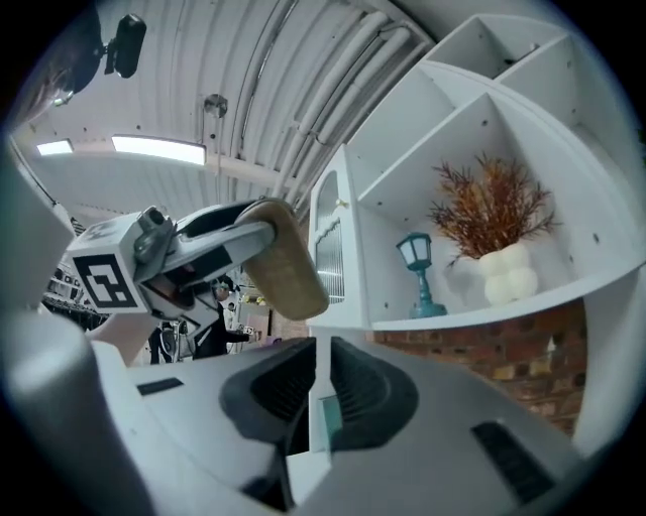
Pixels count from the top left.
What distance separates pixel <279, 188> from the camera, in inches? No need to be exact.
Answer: Roughly 59 inches from the viewpoint.
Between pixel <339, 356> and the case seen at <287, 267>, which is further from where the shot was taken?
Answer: The case seen at <287, 267> is more distant.
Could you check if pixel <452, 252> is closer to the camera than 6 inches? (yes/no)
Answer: no
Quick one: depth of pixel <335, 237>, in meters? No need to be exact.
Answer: 0.46 meters.
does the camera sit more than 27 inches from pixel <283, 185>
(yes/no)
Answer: yes
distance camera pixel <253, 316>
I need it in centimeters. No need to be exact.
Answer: About 231 centimeters from the camera.
